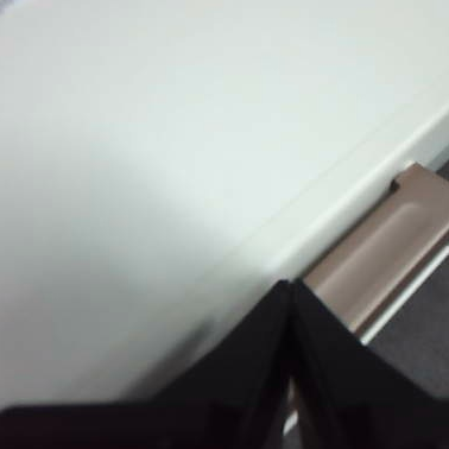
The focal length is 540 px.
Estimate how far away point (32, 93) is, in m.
0.207
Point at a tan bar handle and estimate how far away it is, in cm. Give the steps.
Pixel: (360, 277)
Edge pixels: (363, 218), (418, 269)
Span in the image = sqrt((418 - 363)^2 + (269 - 218)^2) = 75 px
Physical span ≈ 2.5 cm
Depth = focal length * physical span / span in the image = 540 * 2.5 / 75 = 18.0 cm
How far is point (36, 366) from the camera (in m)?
0.144
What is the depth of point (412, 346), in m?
0.354
